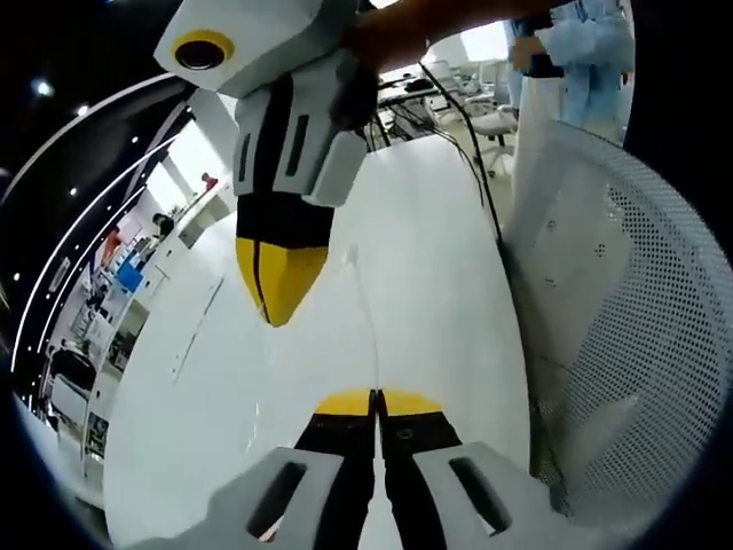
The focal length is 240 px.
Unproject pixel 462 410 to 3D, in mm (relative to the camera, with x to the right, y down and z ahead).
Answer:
(76, 115, 170)

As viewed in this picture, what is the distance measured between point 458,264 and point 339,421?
242 millimetres

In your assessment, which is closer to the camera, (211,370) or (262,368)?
(262,368)

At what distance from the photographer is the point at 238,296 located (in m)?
0.436

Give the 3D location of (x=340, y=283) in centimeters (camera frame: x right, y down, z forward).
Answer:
(-4.4, 1.3, 33.7)

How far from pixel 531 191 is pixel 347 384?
0.286m

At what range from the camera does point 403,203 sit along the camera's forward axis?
0.416m

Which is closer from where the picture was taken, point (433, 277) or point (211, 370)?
point (433, 277)

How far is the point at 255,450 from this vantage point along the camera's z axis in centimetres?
20.2

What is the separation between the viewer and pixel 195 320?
457mm

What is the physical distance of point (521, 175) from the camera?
22.7 centimetres

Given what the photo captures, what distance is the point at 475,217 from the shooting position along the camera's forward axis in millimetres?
321

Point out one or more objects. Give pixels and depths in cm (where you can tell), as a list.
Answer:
- white table (435, 241): 32.0 cm
- black cable (478, 155)
- clear zip bag (357, 300)

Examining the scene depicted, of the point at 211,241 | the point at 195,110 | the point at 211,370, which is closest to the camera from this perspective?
the point at 211,370

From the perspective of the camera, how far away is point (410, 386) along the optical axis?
20.5 centimetres

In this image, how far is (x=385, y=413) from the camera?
83mm

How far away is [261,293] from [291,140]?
7.9cm

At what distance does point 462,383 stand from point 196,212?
3302 mm
